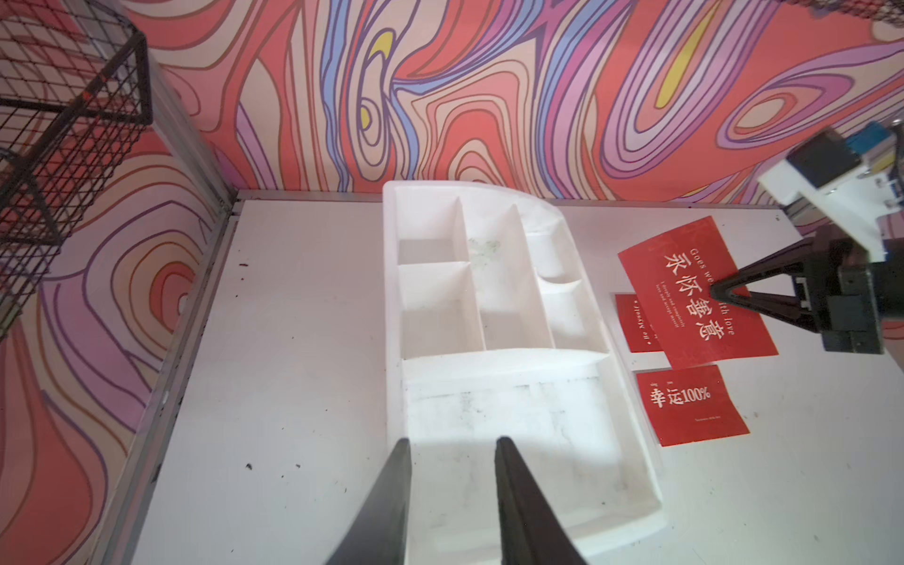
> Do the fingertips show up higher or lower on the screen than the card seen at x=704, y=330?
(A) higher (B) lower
(B) lower
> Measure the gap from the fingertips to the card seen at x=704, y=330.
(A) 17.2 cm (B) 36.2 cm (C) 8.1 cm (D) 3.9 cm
(B) 36.2 cm
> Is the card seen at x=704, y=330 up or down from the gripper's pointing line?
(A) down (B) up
(A) down
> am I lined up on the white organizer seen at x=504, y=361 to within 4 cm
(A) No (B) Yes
(A) No
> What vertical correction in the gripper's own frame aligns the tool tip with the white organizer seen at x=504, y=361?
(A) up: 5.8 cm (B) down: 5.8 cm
(B) down: 5.8 cm
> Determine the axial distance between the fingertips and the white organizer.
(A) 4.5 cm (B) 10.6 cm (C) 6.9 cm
(B) 10.6 cm
